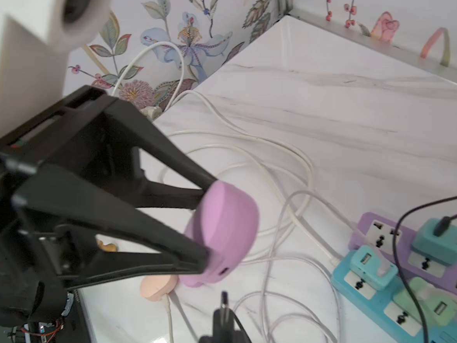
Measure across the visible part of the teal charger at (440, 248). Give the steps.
True size: about 4.2 cm
Edge pixels: (435, 261), (451, 225)
Size in pixels = sqrt((451 - 435)^2 + (261 - 225)^2) = 39 px
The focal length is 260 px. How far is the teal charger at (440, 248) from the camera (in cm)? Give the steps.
Distance = focal length * true size / size in pixels = 260 * 4.2 / 39 = 28.0 cm
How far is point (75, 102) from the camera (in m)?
0.142
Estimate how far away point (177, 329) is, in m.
0.388
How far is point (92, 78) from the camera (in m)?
0.570
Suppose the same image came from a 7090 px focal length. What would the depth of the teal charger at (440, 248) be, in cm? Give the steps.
Distance = focal length * true size / size in pixels = 7090 * 4.2 / 39 = 763.5 cm
